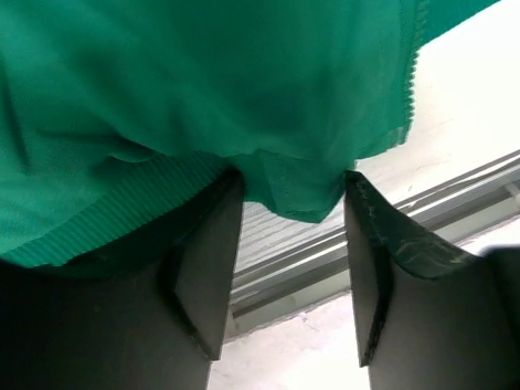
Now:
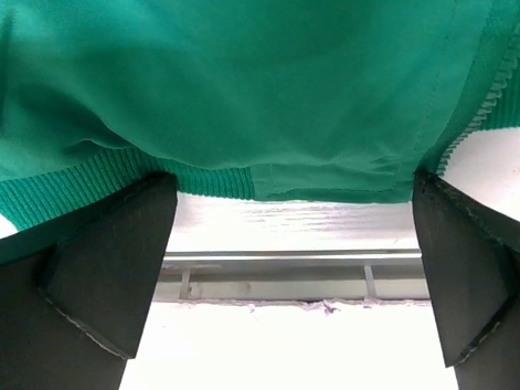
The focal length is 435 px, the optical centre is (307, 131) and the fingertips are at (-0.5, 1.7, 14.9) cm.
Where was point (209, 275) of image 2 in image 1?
[250, 306]
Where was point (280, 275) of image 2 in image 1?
[319, 275]
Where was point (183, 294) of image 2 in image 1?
[233, 332]
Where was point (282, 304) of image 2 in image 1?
[331, 299]
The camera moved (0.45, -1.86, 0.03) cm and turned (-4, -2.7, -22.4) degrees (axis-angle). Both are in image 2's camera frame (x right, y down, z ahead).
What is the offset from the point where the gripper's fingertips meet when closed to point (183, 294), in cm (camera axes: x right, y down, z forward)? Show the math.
In image 1: (233, 332)
Lens distortion: small
Corrected for the turn = (233, 332) rotated by (4, 2.7, 22.4) degrees = (193, 258)
Parallax in y = 258 − 294 = -36 px
Pixels from centre = 258 − 131 = 127 px
Depth = (focal length × move down − pixels from centre × move ahead) ÷ parallax = (435 × (-1.86) − 127 × 0.03) ÷ (-36) = (-809.1 − 3.81) ÷ (-36) = -812.91 ÷ (-36) = 22.6 cm
Right of the camera = (x − centre x) × depth ÷ focal length = (183 − 307) × 22.6 ÷ 435 = -6.4 cm
Down from the camera = (y − centre y) × depth ÷ focal length = (294 − 131) × 22.6 ÷ 435 = 8.5 cm
Offset = (right, down, depth) − fingertips = (-6.4, 8.5, 22.6) − (-0.5, 1.7, 14.9) = (-5.9, 6.8, 7.7) cm
Is that point where the fingertips would close? no
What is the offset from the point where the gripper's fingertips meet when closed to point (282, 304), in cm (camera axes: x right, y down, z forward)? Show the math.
In image 1: (331, 299)
Lens distortion: small
Corrected for the turn = (331, 299) rotated by (4, 2.7, 22.4) degrees = (292, 266)
Parallax in y = 266 − 304 = -38 px
Pixels from centre = 266 − 131 = 135 px
Depth = (focal length × move down − pixels from centre × move ahead) ÷ parallax = (435 × (-1.86) − 135 × 0.03) ÷ (-38) = (-809.1 − 4.05) ÷ (-38) = -813.15 ÷ (-38) = 21.4 cm
Right of the camera = (x − centre x) × depth ÷ focal length = (282 − 307) × 21.4 ÷ 435 = -1.2 cm
Down from the camera = (y − centre y) × depth ÷ focal length = (304 − 131) × 21.4 ÷ 435 = 8.5 cm
Offset = (right, down, depth) − fingertips = (-1.2, 8.5, 21.4) − (-0.5, 1.7, 14.9) = (-0.7, 6.8, 6.5) cm
Is that point where the fingertips would close? no
